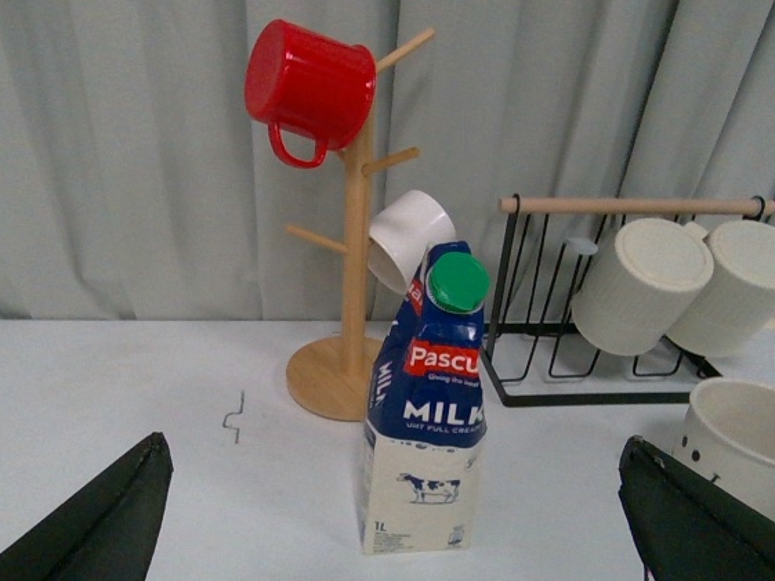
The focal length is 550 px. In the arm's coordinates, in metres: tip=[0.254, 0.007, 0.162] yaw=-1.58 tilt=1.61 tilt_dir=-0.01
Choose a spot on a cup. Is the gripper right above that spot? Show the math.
Cup: pixel (311, 83)
Going straight down, the gripper lands: below the image
Gap right in the image ≈ -0.025 m
Gap up in the image ≈ 0.306 m
Image right, in the arm's axes = (cos(yaw), sin(yaw)) = (cos(-1.58), sin(-1.58)) = (-0.009, -1.000)
Image up, in the arm's axes = (-sin(yaw), cos(yaw)) = (1.000, -0.009)
Move = gap right × image right + gap up × image up = -0.025 × (-0.009, -1.000) + 0.306 × (1.000, -0.009) = (0.306, 0.022) m
Goal = tip + move = (0.254, 0.007) + (0.306, 0.022) = (0.560, 0.029) m
Length of the move = √(0.306² + 0.022²) = 0.307 m
Lined up (within 0.02 m)? 0.307 ≥ 0.02, so no
